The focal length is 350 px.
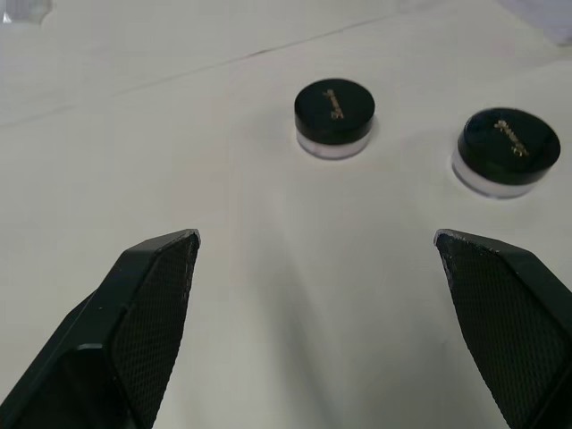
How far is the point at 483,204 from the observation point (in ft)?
0.674

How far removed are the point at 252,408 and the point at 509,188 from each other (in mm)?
181

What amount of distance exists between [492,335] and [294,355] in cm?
11.2

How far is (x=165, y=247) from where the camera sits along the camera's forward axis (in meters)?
0.078

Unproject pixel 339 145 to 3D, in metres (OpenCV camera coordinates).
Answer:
(0.033, -0.043, 0.224)

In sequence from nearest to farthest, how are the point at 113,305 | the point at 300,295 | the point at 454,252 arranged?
the point at 113,305
the point at 454,252
the point at 300,295

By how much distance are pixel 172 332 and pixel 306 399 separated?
0.105 m

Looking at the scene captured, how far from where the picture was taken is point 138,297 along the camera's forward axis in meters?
0.063

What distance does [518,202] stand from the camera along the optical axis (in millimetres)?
205

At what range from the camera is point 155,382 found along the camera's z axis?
2.72 inches

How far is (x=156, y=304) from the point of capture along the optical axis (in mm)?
70

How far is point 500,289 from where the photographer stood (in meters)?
0.072

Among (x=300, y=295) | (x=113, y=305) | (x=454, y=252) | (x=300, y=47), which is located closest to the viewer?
(x=113, y=305)

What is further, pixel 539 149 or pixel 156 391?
pixel 539 149

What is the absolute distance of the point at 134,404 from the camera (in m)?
0.061

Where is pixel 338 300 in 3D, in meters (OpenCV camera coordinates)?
(0.027, 0.046, 0.182)

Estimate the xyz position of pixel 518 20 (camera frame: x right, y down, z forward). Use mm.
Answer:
(208, -172, 311)

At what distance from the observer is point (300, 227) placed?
209mm

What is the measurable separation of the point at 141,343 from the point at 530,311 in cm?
7.1

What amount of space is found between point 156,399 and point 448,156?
0.218 meters

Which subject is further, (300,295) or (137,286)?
(300,295)

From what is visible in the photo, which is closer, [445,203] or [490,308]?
[490,308]

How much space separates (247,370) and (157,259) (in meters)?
0.115
